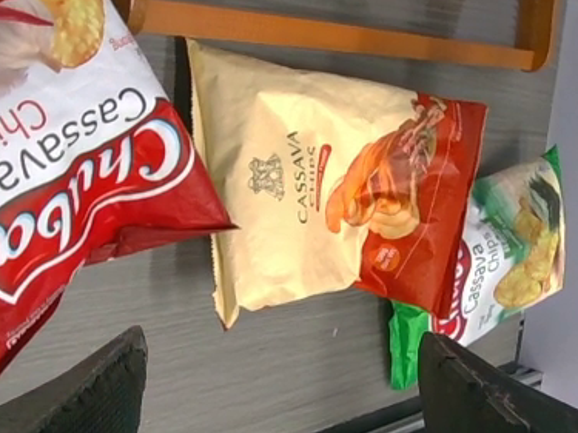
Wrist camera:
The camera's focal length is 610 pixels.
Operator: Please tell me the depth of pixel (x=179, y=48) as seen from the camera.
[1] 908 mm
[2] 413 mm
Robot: [2]
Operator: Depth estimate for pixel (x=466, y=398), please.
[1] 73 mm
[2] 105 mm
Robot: [2]
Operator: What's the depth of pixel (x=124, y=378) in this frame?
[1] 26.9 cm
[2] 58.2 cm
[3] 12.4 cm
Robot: [3]
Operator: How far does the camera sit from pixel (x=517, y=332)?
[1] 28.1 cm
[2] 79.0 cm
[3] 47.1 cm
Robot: [2]
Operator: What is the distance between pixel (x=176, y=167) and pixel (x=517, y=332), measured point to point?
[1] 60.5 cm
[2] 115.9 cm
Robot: [1]
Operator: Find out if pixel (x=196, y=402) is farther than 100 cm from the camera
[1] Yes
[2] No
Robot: [2]
